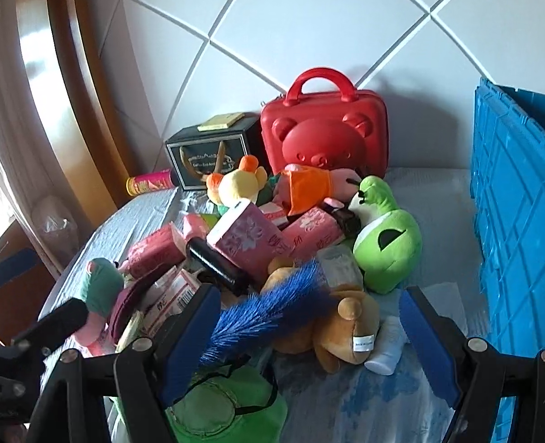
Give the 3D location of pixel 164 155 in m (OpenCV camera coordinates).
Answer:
(-0.417, -0.244, 0.986)

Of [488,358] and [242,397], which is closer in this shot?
[488,358]

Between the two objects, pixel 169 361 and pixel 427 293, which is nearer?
pixel 169 361

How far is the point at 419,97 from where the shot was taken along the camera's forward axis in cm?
60.4

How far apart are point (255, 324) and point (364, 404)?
18.7 cm

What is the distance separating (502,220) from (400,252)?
157mm

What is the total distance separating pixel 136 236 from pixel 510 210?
84.0cm

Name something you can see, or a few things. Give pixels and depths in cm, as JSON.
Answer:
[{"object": "brown teddy", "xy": [344, 329], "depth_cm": 30.3}, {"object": "blue feather duster", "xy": [263, 311], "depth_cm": 30.7}, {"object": "black gift box", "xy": [212, 153], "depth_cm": 74.6}, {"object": "green frog plush", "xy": [386, 238], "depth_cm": 38.5}, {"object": "red bear-face case", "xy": [323, 134], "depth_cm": 58.1}, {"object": "green cap", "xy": [222, 415], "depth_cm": 27.9}]

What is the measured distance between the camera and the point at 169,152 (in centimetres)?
79.3

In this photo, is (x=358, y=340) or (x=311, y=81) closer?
(x=358, y=340)

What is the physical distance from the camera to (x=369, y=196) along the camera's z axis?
1.437 ft

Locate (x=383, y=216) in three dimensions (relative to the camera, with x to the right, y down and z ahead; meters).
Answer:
(0.172, -0.008, 0.412)

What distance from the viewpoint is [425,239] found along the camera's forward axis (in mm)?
496

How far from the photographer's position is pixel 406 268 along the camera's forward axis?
384 millimetres

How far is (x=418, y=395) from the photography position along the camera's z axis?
282 millimetres

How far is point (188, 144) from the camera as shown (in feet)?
2.468

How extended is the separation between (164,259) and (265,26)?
61.3 centimetres

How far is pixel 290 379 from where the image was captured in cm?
35.7
